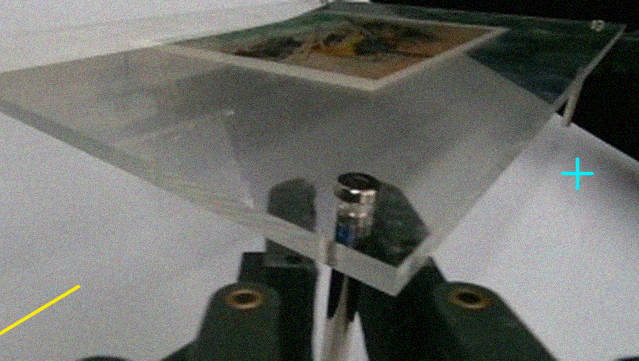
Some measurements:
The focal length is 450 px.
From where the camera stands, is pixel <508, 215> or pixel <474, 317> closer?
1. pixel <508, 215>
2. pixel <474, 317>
2
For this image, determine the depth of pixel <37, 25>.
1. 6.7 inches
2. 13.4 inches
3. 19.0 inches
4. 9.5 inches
4
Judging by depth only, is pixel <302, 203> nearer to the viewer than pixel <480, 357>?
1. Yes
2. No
2
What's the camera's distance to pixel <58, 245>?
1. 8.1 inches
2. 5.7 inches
2
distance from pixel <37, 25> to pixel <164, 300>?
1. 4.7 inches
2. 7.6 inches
2
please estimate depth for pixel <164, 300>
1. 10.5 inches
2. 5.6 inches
2
